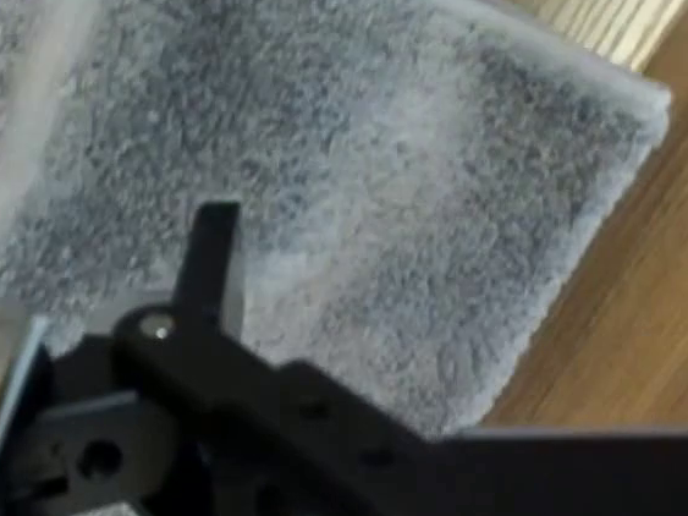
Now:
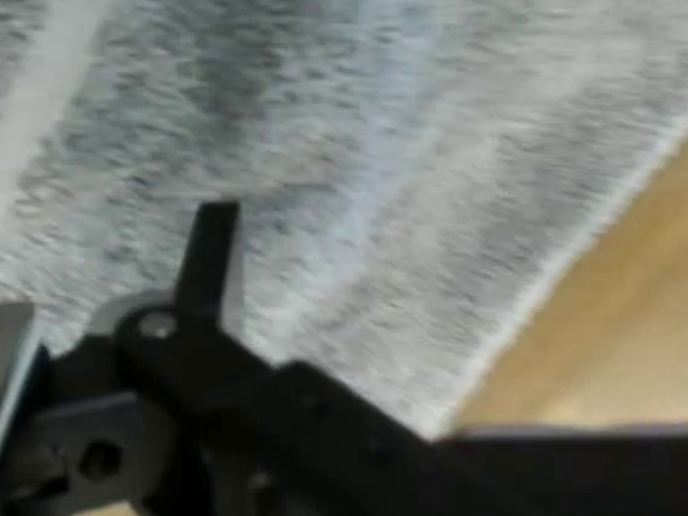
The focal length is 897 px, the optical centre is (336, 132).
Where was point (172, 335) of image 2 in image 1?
on the gripper
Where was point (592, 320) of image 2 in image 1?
out of view
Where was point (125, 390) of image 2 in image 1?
on the gripper
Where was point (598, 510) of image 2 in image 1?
on the gripper
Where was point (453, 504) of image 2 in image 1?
on the gripper
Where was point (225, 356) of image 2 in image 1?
on the gripper
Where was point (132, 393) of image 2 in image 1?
on the gripper
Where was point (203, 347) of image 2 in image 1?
on the gripper
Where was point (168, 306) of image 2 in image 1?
on the gripper
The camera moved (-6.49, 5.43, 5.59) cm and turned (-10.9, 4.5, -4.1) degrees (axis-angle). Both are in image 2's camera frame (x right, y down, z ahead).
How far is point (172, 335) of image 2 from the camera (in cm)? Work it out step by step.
Same point in image 1: it moves with the camera, so can't triangulate
Depth by eye ≈ 11.2 cm
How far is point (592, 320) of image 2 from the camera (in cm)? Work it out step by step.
Same point in image 1: out of view, so can't triangulate
Depth by eye ≈ 27.1 cm
